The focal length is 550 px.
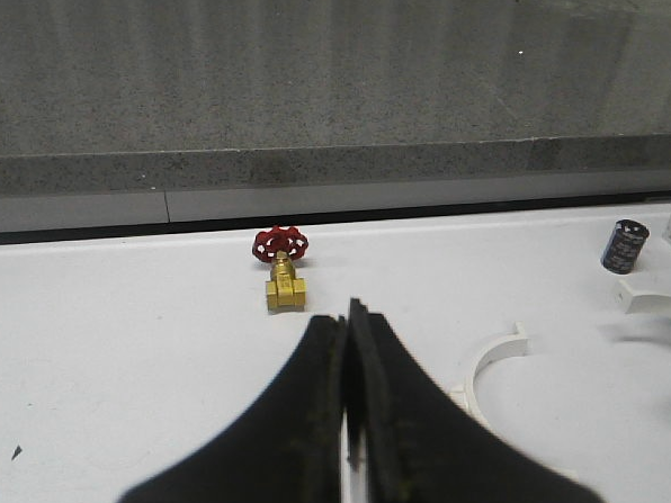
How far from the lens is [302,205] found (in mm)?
573

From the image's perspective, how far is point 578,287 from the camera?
1.693 ft

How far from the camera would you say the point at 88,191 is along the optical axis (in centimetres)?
51.8

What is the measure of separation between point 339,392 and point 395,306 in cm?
40.4

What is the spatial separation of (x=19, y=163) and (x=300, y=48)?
1.230ft

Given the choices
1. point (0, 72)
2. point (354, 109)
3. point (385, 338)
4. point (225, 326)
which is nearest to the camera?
point (385, 338)

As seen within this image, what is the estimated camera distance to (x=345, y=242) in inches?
22.05

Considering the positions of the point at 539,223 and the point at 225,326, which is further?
the point at 539,223

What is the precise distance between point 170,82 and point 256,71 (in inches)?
3.93

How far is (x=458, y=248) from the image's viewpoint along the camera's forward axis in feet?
1.824

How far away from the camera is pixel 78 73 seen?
62.8 cm

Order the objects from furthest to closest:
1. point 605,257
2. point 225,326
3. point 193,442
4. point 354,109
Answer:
point 354,109 > point 605,257 > point 225,326 > point 193,442

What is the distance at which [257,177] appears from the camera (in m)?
0.529

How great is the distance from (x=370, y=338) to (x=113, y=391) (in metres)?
0.361

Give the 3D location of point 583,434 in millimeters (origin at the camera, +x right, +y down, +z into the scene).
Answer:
(176, 130, 399)

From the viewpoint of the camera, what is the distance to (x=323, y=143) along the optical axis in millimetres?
520

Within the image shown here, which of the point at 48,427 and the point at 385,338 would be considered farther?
the point at 48,427

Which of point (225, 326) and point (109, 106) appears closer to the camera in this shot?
point (225, 326)

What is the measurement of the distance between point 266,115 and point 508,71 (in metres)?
0.318

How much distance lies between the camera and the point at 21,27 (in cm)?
74.0

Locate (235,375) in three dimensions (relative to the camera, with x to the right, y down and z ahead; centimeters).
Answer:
(-7.6, 9.4, 43.1)

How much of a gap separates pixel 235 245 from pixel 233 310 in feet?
0.290

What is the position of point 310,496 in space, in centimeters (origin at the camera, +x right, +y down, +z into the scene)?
(-0.3, 2.7, 6.3)
